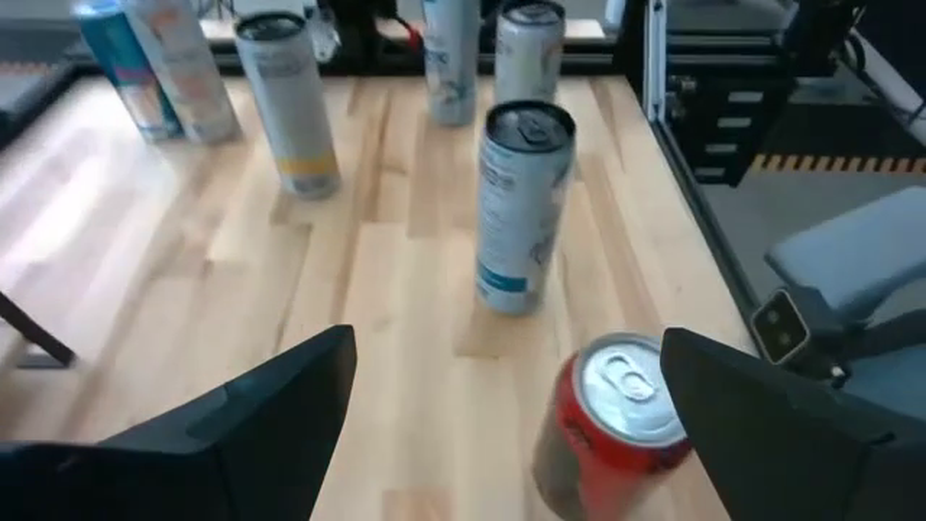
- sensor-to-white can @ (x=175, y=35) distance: 17.1 inches
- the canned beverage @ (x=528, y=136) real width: 2.1 inches
